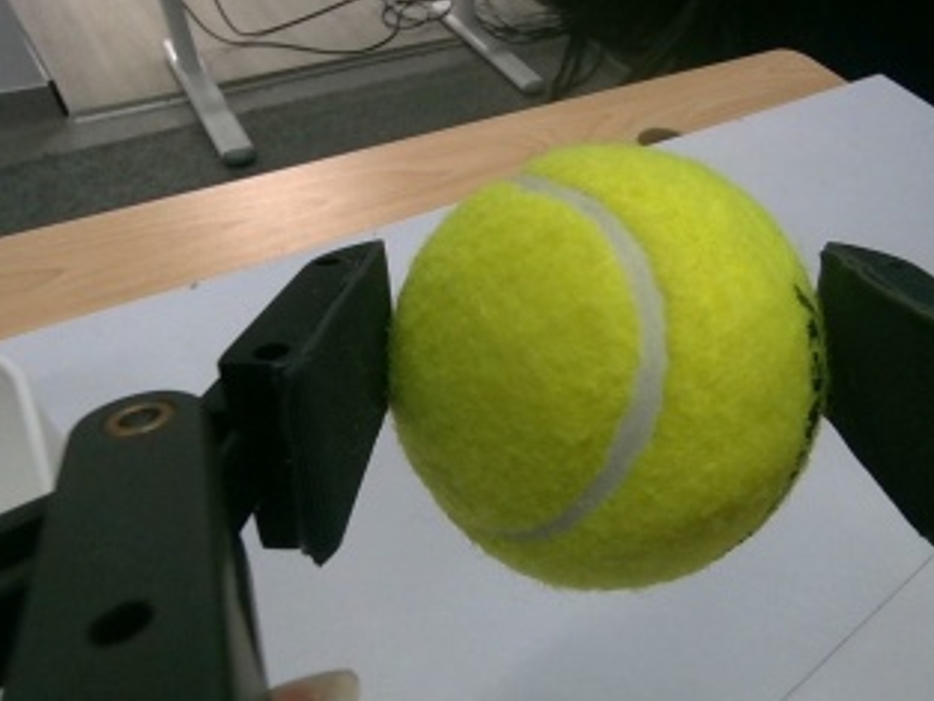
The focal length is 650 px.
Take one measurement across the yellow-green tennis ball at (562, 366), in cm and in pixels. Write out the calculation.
Physical size: about 6.5 cm
Opposite edges: (392, 366), (825, 366)
Size in pixels = 825 - 392 = 433 px
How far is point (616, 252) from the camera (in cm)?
8.3
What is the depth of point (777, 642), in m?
0.25
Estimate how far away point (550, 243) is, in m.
0.09
